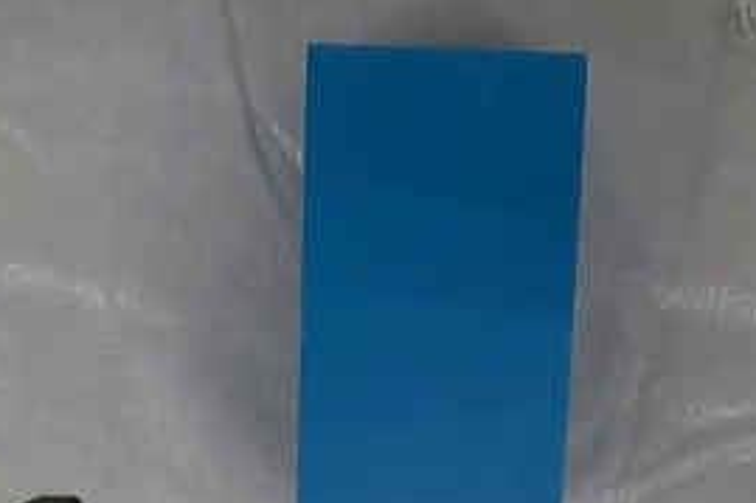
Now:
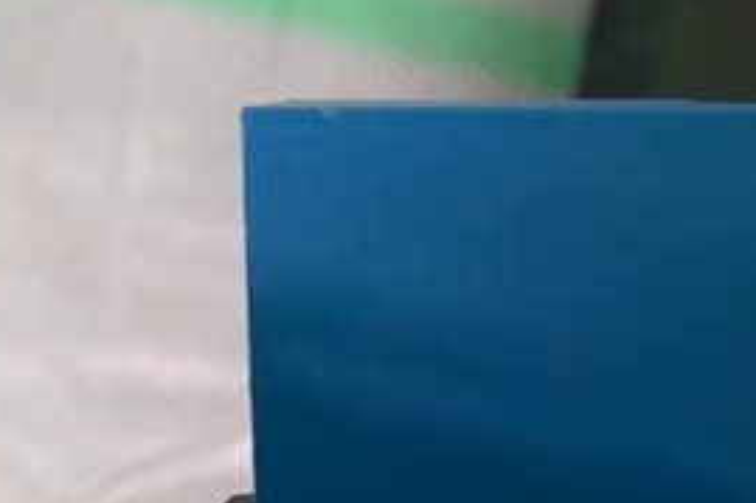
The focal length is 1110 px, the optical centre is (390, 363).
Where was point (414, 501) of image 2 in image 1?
moved
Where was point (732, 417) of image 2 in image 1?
moved
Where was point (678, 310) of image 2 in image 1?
moved
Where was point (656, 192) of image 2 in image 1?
moved
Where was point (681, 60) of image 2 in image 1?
out of view
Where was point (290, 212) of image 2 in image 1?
moved
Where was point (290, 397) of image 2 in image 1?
moved
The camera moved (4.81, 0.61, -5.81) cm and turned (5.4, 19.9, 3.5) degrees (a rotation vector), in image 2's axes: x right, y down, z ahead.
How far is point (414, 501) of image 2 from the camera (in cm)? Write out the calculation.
Same point in image 1: it moved, so can't triangulate
Depth by eye ≈ 7.4 cm
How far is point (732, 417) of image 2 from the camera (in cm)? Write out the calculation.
Same point in image 1: it moved, so can't triangulate
Depth by eye ≈ 7.3 cm
